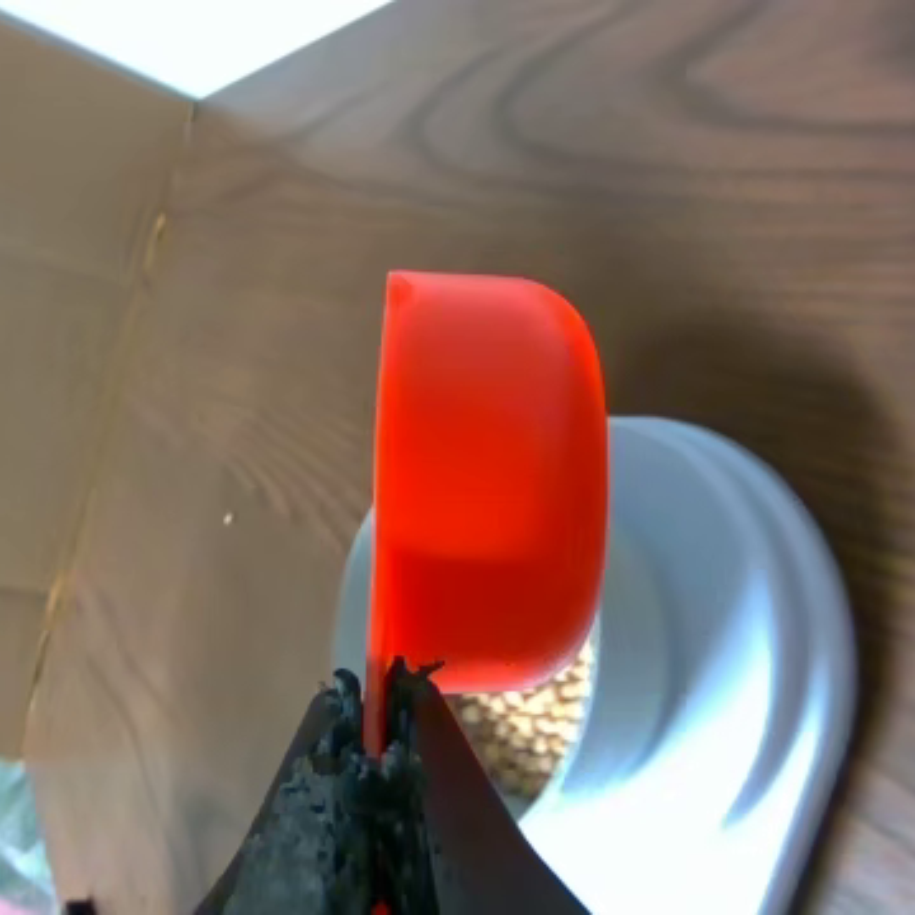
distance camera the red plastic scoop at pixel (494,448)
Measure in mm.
115 mm or so.

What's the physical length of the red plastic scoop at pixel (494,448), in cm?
Approximately 6.3 cm.

